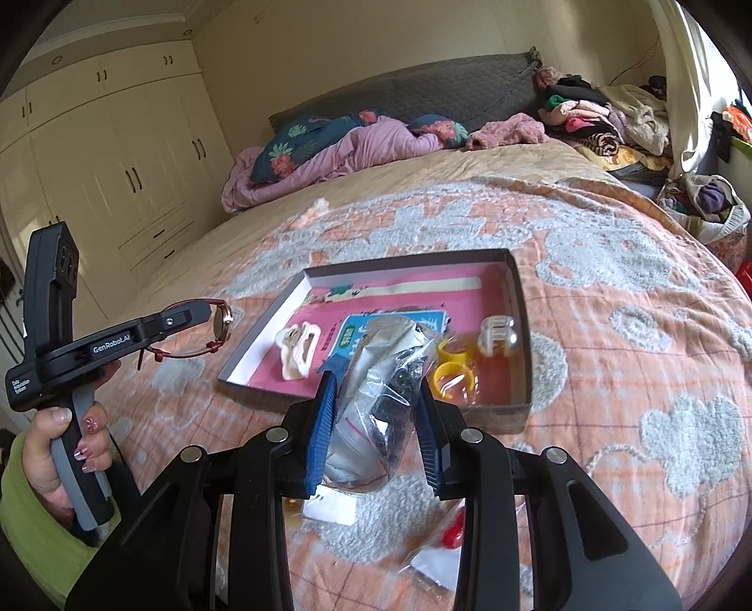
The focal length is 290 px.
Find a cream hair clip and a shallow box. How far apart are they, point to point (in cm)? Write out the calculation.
Cream hair clip: at (296, 353), depth ≈ 29.4 cm
Shallow box: at (520, 301), depth ≈ 26.0 cm
Gap across the image ≈ 23.1 cm
Depth gap = 29.4 − 26.0 = 3.4 cm
Straight-line distance = √(gap across the image² + depth gap²) = √(23.1² + 3.4²) = 23.3 cm
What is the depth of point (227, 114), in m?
2.15
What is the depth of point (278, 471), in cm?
6.6
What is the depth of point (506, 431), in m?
0.19
